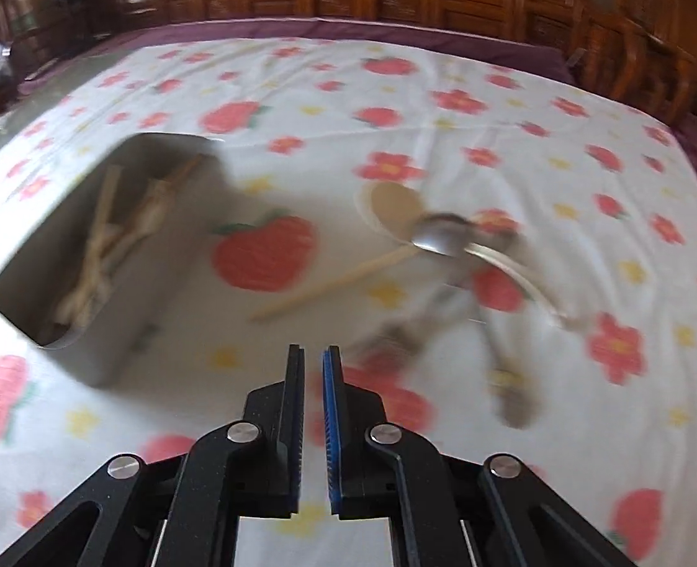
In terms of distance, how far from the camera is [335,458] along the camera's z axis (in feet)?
0.256

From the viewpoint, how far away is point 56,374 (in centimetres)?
20.8

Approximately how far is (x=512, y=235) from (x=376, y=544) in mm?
238

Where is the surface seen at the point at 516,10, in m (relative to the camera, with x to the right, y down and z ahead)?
(0.533, -0.805, 0.857)

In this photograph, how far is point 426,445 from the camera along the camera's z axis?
0.077m

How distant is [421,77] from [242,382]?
45.4cm

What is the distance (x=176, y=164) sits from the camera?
0.312 m

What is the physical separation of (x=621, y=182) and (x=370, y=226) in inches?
11.77

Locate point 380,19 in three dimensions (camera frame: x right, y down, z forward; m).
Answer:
(0.123, -0.852, 1.029)

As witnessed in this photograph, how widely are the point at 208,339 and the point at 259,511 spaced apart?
18.0 cm

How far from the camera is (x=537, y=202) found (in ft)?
1.012

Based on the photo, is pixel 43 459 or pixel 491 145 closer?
pixel 43 459

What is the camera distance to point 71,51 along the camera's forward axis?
1144 mm

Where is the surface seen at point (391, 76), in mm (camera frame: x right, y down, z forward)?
(64, -278, 464)

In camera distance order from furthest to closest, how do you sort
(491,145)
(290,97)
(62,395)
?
(290,97) > (491,145) > (62,395)

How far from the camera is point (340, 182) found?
0.324 meters

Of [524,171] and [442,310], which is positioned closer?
[442,310]

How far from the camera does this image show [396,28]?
0.938m

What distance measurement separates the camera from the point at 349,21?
994 millimetres

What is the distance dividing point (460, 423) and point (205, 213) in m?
0.225

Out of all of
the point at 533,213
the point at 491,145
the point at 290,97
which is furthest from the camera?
the point at 290,97

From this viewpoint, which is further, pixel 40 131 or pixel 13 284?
pixel 40 131

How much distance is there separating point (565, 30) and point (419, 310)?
3.793 ft
